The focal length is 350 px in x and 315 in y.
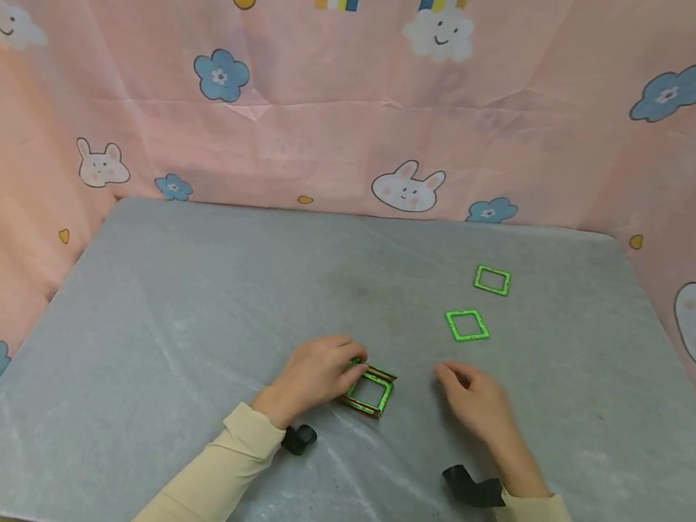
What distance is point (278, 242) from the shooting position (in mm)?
675

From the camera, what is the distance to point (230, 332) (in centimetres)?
54.4

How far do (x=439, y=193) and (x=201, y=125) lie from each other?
44.8 cm

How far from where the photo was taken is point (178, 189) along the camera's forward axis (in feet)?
2.248

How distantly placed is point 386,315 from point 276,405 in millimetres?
256

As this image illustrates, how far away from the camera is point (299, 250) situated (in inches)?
26.22

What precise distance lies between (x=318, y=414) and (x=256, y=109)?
0.520m

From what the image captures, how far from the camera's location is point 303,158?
0.616m

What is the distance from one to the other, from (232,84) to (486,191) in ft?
1.589

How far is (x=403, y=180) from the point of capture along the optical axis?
0.653m

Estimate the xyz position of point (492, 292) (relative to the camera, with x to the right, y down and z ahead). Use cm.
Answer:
(24.1, 5.9, 63.8)

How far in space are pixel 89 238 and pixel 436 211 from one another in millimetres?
685

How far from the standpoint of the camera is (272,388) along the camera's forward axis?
411 mm

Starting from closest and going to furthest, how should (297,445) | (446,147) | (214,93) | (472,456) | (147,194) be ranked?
(297,445) → (472,456) → (214,93) → (446,147) → (147,194)

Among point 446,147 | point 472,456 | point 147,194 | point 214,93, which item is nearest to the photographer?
point 472,456

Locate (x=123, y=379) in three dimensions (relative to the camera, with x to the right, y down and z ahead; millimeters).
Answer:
(-335, 196, 480)

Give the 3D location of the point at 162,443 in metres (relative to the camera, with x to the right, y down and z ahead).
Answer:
(-0.248, 0.271, 0.438)

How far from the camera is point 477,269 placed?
66.5 cm

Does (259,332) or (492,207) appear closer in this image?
(259,332)

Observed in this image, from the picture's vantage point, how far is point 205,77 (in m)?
0.516

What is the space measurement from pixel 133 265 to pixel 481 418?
60.6 cm

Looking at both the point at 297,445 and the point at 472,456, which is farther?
the point at 472,456

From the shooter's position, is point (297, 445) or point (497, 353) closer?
point (297, 445)
